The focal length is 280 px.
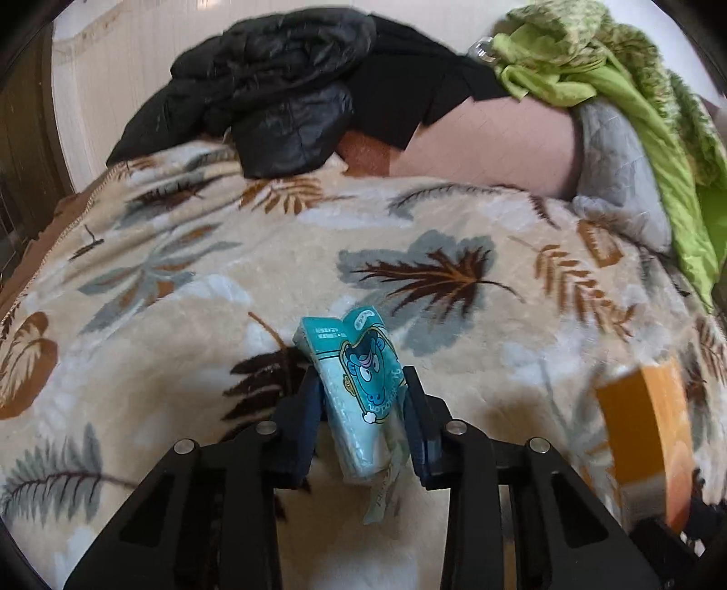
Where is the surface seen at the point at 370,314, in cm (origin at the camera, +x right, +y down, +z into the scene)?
(0.4, 0.6, 13.9)

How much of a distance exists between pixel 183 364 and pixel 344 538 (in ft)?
0.405

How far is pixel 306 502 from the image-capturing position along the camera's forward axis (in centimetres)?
10.4

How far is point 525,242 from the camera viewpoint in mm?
271

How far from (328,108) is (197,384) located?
361 mm

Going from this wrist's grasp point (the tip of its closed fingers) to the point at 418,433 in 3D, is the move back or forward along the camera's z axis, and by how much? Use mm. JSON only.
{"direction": "back", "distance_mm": 52}

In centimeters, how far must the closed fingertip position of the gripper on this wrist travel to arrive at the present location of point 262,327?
7.6

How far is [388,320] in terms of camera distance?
0.184m

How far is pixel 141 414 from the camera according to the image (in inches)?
4.11

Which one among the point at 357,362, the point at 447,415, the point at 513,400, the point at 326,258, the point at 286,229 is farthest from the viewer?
the point at 286,229

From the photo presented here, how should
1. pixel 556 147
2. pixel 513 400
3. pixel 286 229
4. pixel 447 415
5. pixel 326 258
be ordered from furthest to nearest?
pixel 556 147 → pixel 286 229 → pixel 326 258 → pixel 513 400 → pixel 447 415

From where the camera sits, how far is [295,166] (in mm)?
317

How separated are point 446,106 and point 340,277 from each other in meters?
0.357

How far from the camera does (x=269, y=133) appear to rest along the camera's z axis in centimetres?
30.2

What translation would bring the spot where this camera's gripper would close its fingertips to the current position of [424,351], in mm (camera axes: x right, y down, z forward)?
(39, -4, 38)

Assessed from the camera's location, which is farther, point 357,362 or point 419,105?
point 419,105

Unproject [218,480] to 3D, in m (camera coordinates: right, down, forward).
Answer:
(-0.042, 0.053, 0.062)

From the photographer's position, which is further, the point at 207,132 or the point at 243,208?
the point at 207,132

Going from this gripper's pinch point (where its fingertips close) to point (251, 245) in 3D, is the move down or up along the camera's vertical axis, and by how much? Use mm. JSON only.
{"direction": "up", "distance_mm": 83}

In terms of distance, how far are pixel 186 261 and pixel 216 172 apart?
17.8cm

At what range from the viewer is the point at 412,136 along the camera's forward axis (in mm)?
374

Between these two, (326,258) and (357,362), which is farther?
(326,258)

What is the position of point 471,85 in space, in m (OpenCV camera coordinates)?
(0.186, -0.369, 0.341)

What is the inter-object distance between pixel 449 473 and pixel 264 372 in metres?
0.115

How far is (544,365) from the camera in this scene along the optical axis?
6.27 inches

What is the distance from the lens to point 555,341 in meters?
0.174

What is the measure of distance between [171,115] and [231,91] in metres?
0.123
